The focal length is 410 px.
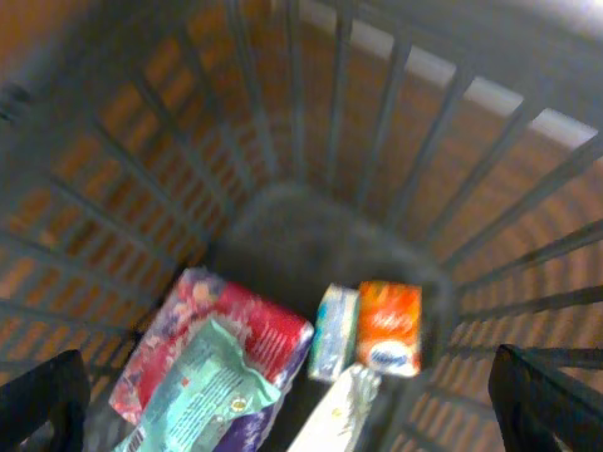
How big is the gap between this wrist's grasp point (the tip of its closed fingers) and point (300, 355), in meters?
0.239

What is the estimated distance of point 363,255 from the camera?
1.301ft

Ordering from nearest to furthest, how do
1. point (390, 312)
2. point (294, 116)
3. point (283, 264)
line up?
point (294, 116)
point (390, 312)
point (283, 264)

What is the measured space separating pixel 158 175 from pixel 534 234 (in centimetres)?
24.8

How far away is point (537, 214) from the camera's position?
24.9 centimetres

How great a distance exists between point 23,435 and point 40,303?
19.9 cm

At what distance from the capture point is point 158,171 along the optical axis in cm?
27.2

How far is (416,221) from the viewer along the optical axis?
0.354 m

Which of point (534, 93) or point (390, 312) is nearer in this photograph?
point (534, 93)

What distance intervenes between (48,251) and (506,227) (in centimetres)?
28.8

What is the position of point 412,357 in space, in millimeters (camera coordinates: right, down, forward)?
(92, 108, 338)

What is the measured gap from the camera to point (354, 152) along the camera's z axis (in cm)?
31.6

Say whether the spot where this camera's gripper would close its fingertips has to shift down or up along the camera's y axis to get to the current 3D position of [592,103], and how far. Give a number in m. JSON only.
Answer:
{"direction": "up", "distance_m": 0.087}

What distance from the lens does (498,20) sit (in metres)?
0.182

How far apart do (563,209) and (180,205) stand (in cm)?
25.5

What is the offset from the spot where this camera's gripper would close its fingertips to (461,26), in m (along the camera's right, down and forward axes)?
(0.077, -0.126, 0.093)

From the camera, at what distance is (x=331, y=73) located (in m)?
0.258

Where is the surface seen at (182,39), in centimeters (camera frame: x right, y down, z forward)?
(-6.7, -10.5, 22.8)

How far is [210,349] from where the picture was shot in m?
0.313

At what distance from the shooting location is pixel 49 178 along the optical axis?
20.4cm

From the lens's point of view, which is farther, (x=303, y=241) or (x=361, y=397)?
(x=303, y=241)

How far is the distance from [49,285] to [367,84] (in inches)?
8.95

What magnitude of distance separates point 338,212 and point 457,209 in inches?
5.27

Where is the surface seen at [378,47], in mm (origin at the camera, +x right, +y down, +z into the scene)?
(42, -96, 220)

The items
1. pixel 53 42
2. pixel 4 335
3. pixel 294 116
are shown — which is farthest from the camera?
pixel 294 116

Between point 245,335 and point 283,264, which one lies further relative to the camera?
point 283,264

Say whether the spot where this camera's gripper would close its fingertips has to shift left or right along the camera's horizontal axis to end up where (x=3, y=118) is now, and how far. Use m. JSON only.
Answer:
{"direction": "left", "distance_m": 0.132}
